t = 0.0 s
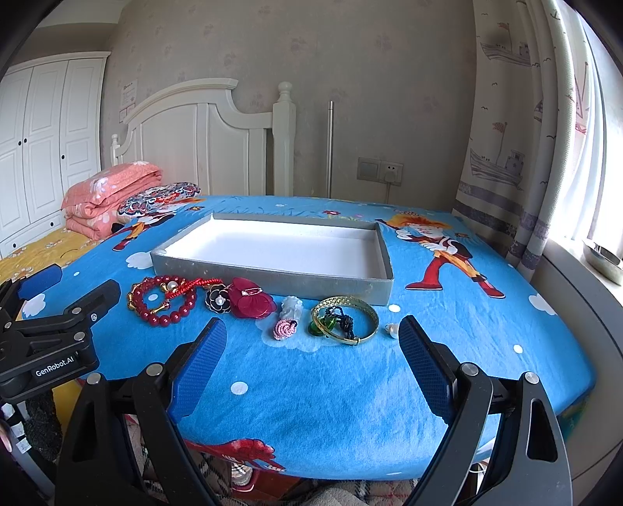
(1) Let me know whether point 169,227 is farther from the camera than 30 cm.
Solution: yes
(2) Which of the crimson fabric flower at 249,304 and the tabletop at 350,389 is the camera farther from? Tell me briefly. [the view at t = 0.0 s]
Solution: The crimson fabric flower, it's more distant.
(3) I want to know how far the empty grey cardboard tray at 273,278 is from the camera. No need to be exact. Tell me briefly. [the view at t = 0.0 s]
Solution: Close to 24 cm.
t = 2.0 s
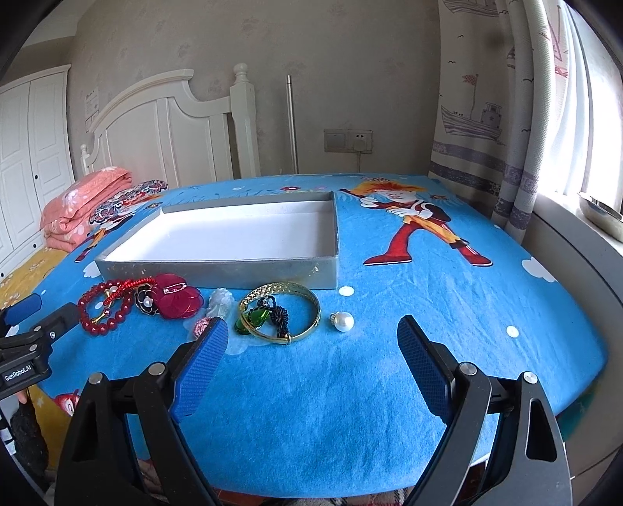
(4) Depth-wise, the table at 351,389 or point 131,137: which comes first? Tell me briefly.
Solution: The table at 351,389 sits closer.
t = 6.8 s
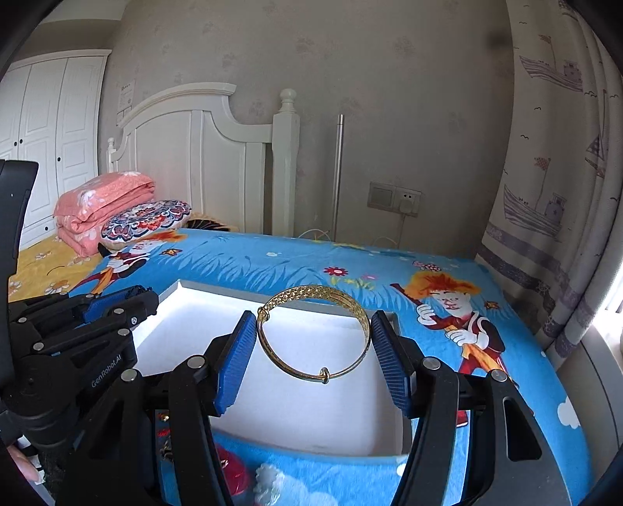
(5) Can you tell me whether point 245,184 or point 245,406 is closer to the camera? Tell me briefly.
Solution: Point 245,406.
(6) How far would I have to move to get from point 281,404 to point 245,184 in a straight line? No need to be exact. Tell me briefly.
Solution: It comes to 84 cm.
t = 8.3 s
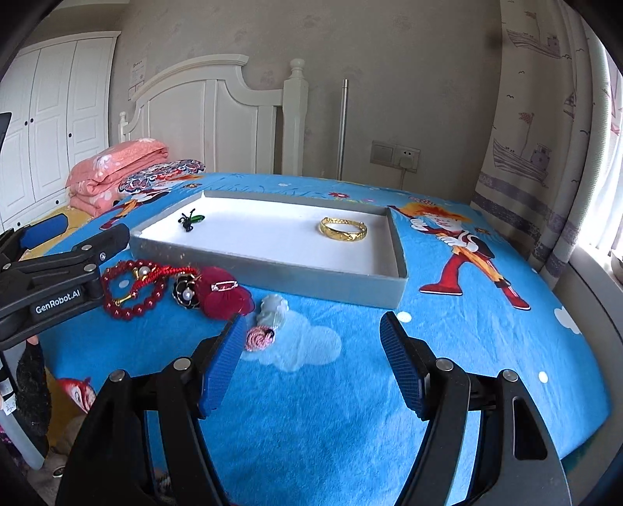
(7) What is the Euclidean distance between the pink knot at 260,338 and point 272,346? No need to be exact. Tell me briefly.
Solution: About 2 cm apart.
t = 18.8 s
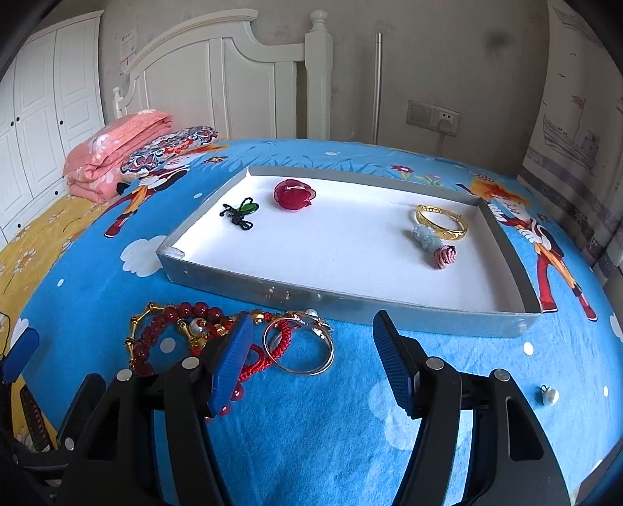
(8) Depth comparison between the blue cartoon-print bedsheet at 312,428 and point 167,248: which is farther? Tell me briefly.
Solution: Point 167,248, it's more distant.
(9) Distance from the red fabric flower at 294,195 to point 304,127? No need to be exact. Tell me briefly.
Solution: It comes to 68 cm.
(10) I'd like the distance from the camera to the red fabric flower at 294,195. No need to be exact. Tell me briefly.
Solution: 24 cm, roughly.
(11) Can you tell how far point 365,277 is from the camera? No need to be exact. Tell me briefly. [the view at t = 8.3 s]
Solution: That's 18 cm.
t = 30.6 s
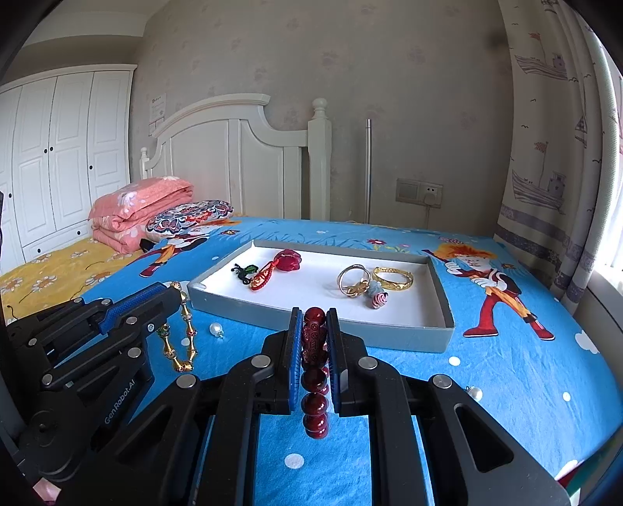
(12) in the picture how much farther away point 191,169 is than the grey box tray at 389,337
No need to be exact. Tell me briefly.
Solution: Approximately 101 cm.
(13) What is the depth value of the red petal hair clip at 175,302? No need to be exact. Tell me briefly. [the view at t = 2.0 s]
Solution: Roughly 17 cm from the viewpoint.
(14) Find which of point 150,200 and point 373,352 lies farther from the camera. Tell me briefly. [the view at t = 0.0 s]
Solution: Farther: point 150,200
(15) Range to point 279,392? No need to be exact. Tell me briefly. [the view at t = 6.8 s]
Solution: Approximately 20 cm.
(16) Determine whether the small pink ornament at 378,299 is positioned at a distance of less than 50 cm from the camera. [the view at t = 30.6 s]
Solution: yes
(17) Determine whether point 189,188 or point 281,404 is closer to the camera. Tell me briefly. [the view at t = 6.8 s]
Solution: Point 281,404 is the nearer one.
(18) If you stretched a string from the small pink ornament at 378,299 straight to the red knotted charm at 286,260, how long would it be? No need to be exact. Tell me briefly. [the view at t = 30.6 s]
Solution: Around 15 cm.
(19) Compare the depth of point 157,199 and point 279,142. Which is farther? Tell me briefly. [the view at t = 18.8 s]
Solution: Point 279,142 is the farther one.
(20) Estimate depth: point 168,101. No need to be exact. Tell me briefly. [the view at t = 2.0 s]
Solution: Roughly 78 cm.
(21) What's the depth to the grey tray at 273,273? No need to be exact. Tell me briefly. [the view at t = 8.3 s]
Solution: The grey tray at 273,273 sits about 19 cm away.
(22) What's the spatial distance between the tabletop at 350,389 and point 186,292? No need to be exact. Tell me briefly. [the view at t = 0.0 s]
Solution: I'd say 19 cm.
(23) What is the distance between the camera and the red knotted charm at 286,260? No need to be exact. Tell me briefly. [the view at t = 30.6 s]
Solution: It's roughly 35 cm from the lens.
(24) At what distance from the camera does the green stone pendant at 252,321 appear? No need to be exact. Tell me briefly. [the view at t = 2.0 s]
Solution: Roughly 16 cm.
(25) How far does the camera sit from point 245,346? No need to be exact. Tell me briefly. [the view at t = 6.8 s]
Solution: Estimated at 10 cm.
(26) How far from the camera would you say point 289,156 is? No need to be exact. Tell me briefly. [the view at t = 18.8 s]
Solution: 39 cm.
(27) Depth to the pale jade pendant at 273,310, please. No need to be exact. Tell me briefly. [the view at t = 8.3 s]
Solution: Roughly 17 cm.
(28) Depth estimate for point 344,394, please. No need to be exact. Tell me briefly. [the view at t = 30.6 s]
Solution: That's 6 cm.
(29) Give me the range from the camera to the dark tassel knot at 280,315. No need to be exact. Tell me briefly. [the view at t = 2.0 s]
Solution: Approximately 17 cm.
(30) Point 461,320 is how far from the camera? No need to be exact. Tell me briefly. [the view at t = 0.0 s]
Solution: Close to 22 cm.
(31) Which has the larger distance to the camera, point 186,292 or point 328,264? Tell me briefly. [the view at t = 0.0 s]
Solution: Point 328,264 sits farther back.
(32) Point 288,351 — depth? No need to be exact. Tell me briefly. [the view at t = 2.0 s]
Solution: 15 cm or so.
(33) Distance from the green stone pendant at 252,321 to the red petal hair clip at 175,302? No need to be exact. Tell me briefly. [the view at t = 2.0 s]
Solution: ~7 cm
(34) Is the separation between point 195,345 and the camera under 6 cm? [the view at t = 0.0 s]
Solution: no
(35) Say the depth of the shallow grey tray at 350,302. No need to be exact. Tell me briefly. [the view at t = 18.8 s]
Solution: Maybe 14 cm.
